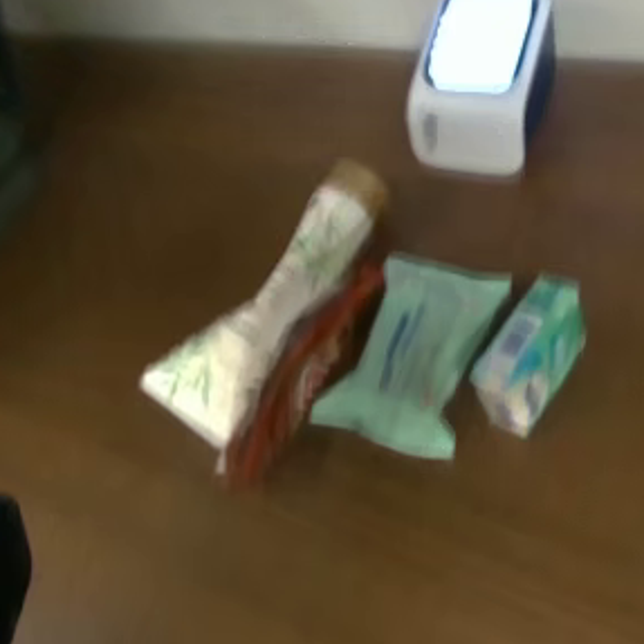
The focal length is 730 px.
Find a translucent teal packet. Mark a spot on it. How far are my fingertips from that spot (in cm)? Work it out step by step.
Where the fingertips would meet: pixel (375, 536), depth ≈ 9.5 cm
Translucent teal packet: pixel (387, 402), depth ≈ 40.7 cm
Forward = object depth − fingertip depth = 40.7 − 9.5 = 31.2 cm
Right of the fingertips ≈ 0.6 cm
Down from the fingertips ≈ 4.0 cm
Distance = √(forward² + right² + down²) = √(31.2² + 0.6² + 4.0²) = 31.5 cm
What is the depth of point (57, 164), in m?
0.72
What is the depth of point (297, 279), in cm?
48.0
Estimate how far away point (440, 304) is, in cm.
43.4
